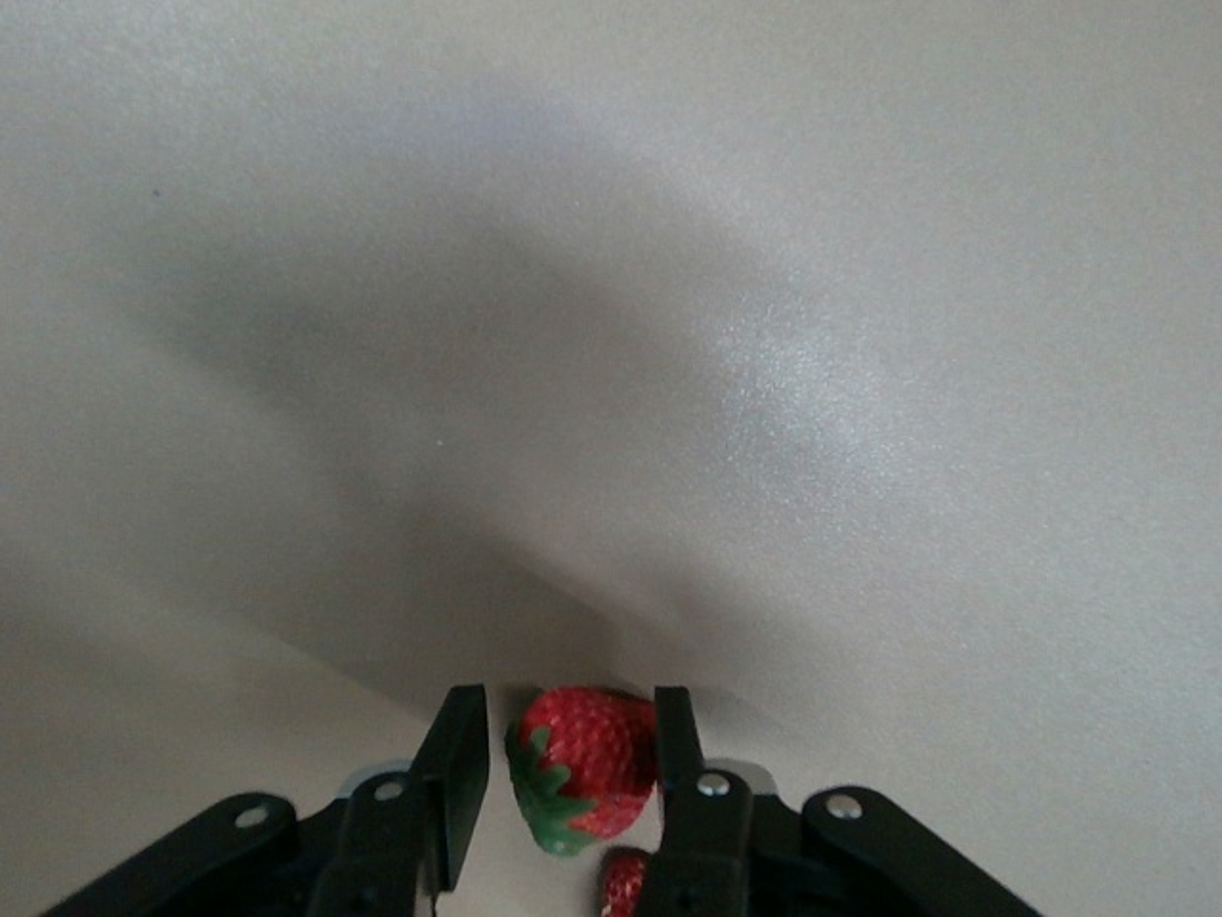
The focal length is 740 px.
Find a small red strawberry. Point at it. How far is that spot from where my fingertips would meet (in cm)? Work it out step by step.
Where the fingertips would meet: at (567, 730), depth: about 16.4 cm
Small red strawberry: at (587, 759), depth: about 14.4 cm
Ahead = object depth - fingertip depth = 14.4 - 16.4 = -2.0 cm
Right of the fingertips: about 0.5 cm
Down from the fingertips: about -0.1 cm
Total distance = sqrt(ahead^2 + right^2 + down^2) = sqrt((-2.0)^2 + 0.5^2 + (-0.1)^2) = 2.1 cm
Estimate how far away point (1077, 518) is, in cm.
16.0
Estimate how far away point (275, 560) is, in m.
0.16
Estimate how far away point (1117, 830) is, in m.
0.17
